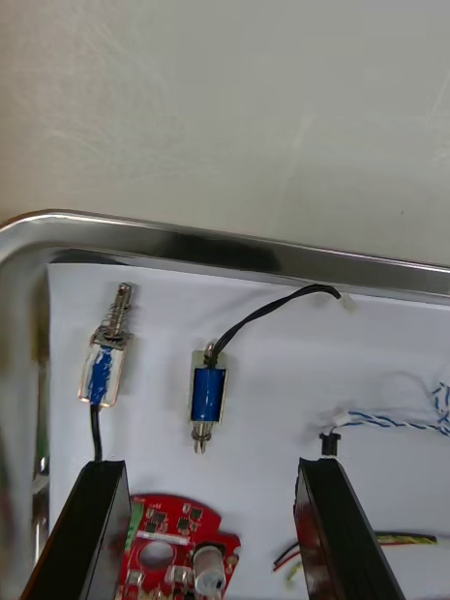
The distance from the camera to the spot at pixel (431, 72) comes out to 0.146 meters.
The image puts the spot at pixel (291, 532) at a depth of 0.216 meters.
The spot at pixel (242, 330) has a depth from the camera of 0.170 meters.
The distance from the camera to the spot at pixel (218, 336) is 0.169 meters.
